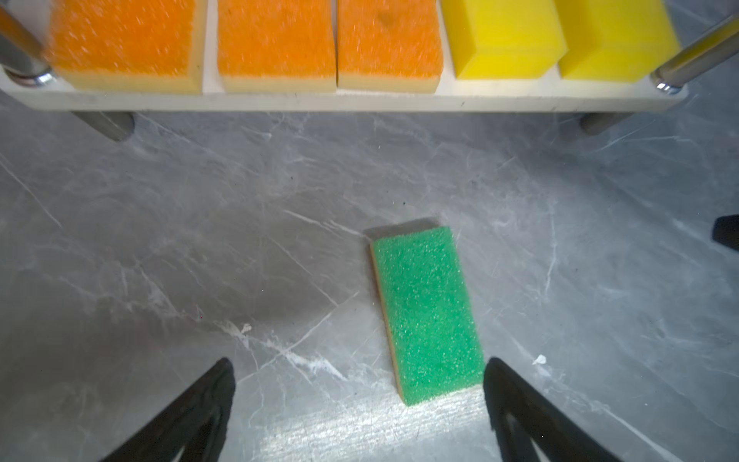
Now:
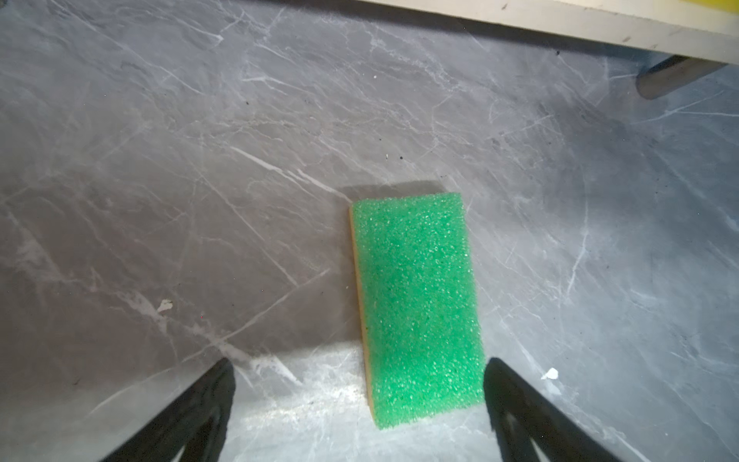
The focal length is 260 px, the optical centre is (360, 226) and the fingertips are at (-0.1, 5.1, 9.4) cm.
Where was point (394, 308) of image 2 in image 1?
[410, 315]
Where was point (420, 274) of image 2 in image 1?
[426, 288]
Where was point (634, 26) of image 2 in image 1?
[555, 102]
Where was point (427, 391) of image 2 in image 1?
[440, 375]
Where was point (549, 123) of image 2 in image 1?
[514, 163]
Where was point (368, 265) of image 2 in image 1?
[388, 285]
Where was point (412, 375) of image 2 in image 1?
[428, 364]
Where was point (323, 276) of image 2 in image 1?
[355, 297]
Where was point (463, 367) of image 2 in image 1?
[465, 355]
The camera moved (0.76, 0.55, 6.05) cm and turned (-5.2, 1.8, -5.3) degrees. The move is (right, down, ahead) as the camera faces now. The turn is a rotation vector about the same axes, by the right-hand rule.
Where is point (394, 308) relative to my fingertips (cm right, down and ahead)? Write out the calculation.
Same point in image 1: (410, 315)
Lens distortion: small, but non-square pixels can throw off triangulation
Depth ≈ 14.5 cm
Right of the camera ≈ 1.9 cm
Down from the camera ≈ 4.3 cm
From the fingertips = (right, down, depth) − fingertips = (1.9, 4.3, 14.5) − (-0.1, 5.1, 9.4) = (2.0, -0.8, 5.1) cm
Between the fingers? no
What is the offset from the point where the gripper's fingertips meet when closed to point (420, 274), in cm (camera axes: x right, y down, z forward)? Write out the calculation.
Same point in image 1: (426, 288)
Lens distortion: small
Without the rotation = (426, 288) rotated by (5.2, -1.8, 5.3) degrees = (412, 268)
Shift in x = 412 − 420 = -8 px, too small to triangulate
Depth ≈ 14.9 cm
Right of the camera ≈ 3.5 cm
Down from the camera ≈ 2.6 cm
From the fingertips = (right, down, depth) − fingertips = (3.5, 2.6, 14.9) − (-0.1, 5.1, 9.4) = (3.6, -2.5, 5.5) cm
Between the fingers? no
